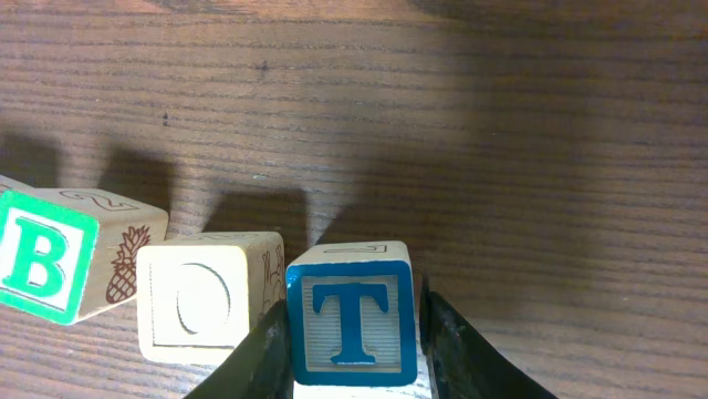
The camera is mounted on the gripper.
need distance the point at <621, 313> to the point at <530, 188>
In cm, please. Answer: Approx. 4.5 centimeters
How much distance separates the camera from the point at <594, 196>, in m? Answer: Approx. 0.105 meters
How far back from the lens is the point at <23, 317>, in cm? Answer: Approx. 12.9 centimeters
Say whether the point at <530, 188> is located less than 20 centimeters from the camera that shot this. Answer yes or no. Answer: Yes
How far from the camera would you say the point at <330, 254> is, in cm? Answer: Approx. 9.7 centimeters
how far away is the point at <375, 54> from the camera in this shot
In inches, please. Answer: Approx. 4.4 inches
